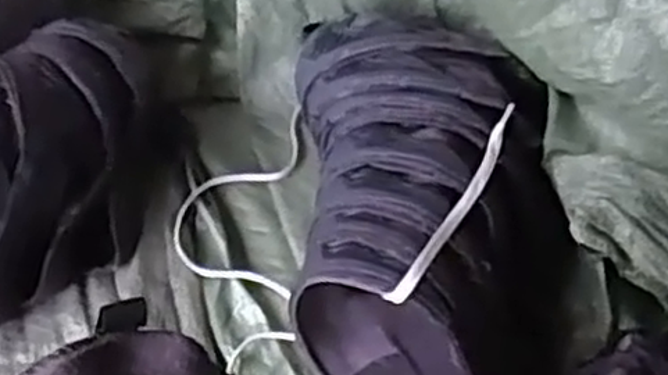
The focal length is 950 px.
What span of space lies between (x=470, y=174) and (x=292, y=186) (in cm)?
21.3

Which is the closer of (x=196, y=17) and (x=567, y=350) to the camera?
(x=567, y=350)

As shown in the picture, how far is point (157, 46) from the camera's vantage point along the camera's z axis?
3.091ft

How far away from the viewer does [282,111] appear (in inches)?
36.70

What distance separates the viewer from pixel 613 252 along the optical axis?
0.689 m

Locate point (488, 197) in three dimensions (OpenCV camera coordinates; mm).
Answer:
(117, 8, 723)

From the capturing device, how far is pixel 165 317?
0.811 meters

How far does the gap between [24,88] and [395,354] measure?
37.0 centimetres

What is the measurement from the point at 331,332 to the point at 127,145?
0.797 feet

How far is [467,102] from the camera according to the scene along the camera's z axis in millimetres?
771

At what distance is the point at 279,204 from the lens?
875 millimetres

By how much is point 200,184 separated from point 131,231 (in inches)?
3.12

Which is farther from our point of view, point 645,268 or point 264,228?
point 264,228

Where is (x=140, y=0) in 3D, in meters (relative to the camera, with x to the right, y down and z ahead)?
(-0.198, -0.192, 0.979)

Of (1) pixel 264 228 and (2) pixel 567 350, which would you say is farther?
(1) pixel 264 228

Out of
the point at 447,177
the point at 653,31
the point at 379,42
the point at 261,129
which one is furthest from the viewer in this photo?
the point at 261,129

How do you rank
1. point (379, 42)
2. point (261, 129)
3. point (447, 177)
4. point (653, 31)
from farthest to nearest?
point (261, 129)
point (379, 42)
point (447, 177)
point (653, 31)

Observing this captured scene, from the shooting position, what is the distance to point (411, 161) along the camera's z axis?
742mm

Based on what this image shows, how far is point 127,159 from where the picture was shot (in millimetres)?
835

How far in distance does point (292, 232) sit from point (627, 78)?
0.322 metres

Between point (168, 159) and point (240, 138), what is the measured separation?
0.084 m

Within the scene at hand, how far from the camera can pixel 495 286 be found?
70.3 centimetres

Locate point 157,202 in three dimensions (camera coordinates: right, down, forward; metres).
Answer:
(-0.161, 0.013, 0.867)
